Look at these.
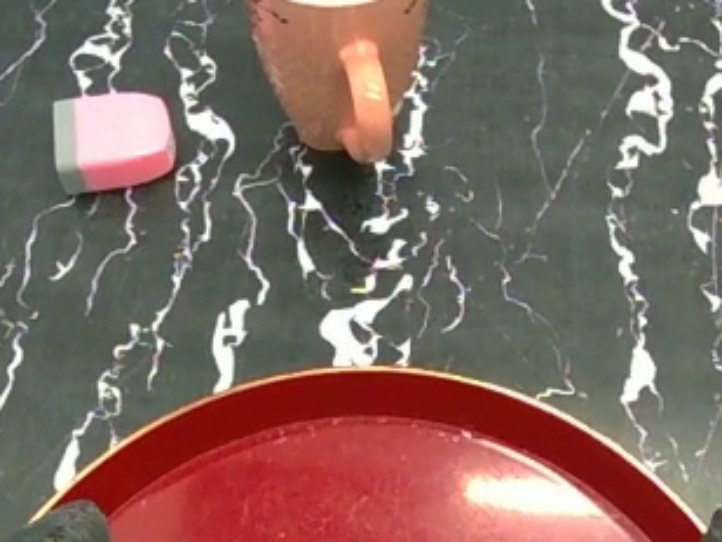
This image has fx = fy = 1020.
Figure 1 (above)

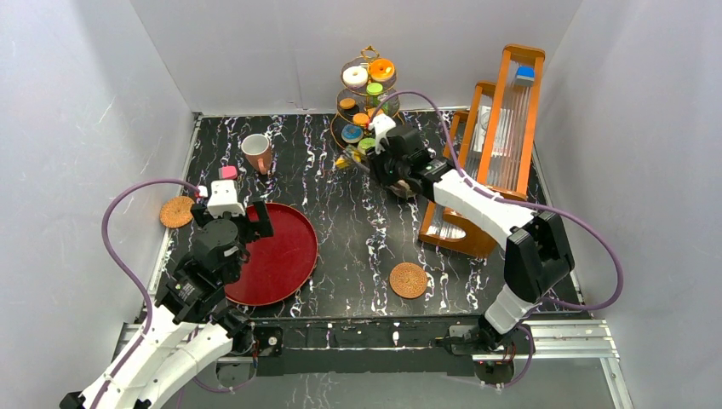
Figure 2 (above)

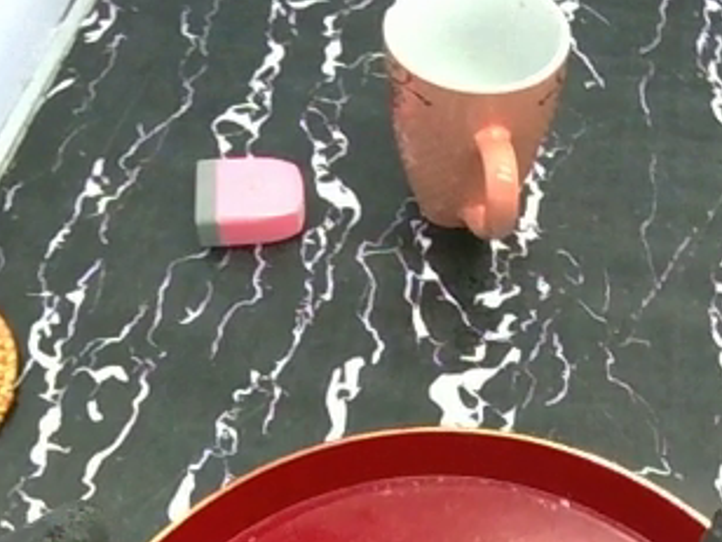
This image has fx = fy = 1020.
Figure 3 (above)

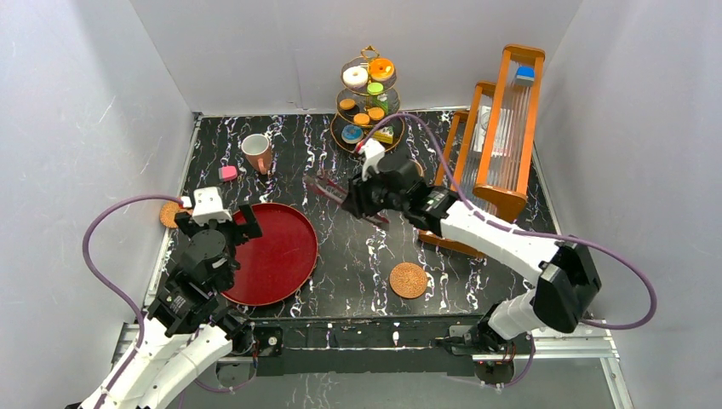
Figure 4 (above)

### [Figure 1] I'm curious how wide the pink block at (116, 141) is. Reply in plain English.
I'd say 0.053 m.

